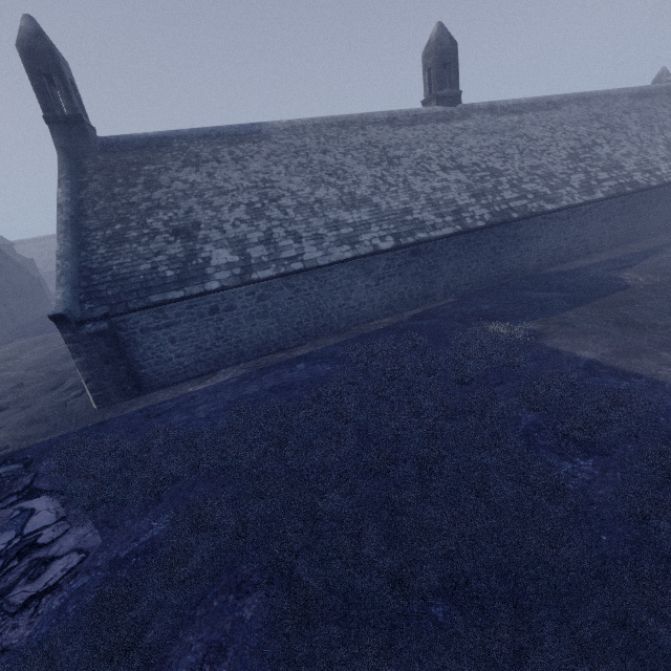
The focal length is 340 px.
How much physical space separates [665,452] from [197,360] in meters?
12.2

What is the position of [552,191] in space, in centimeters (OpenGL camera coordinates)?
(1079, 718, -1672)

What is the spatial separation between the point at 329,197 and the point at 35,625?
14384mm

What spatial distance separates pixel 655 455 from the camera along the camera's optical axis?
5262 millimetres

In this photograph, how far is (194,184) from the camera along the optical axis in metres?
13.6

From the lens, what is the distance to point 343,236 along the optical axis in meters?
13.3

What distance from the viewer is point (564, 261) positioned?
17484 mm

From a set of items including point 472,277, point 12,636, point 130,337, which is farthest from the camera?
point 472,277

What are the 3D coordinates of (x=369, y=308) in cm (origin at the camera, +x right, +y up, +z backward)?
(142, 111, -1396)

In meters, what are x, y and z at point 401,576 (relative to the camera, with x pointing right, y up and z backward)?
(0.85, -3.12, -4.35)

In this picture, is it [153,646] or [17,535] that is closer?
[153,646]

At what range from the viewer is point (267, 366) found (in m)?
11.7

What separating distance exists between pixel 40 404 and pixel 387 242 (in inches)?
558

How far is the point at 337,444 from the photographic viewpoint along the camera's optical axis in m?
6.78

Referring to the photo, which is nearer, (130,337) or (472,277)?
(130,337)

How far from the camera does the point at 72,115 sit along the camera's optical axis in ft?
42.9

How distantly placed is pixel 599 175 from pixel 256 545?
76.2ft

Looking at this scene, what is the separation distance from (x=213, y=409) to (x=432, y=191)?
13191mm

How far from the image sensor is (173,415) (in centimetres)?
962

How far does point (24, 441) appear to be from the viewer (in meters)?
9.69

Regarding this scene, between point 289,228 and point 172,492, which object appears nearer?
point 172,492

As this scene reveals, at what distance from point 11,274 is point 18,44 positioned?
2413 centimetres

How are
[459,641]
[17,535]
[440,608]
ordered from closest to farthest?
[459,641]
[440,608]
[17,535]
